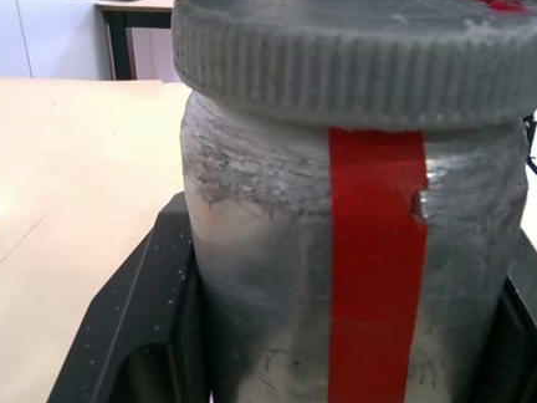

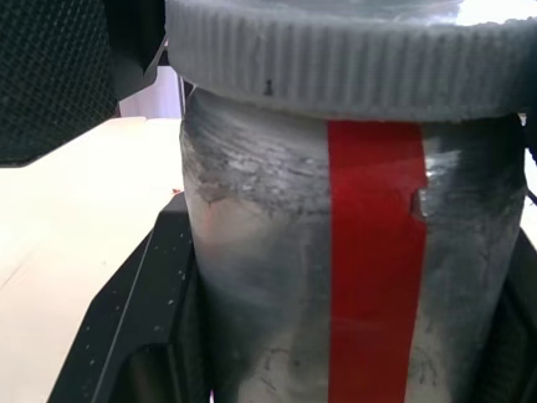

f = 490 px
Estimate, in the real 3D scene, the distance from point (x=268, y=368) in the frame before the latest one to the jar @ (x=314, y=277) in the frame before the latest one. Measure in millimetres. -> 16 mm
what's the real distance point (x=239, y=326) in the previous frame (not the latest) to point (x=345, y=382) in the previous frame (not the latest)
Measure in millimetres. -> 15 mm
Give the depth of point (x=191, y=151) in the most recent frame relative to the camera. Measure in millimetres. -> 62 mm
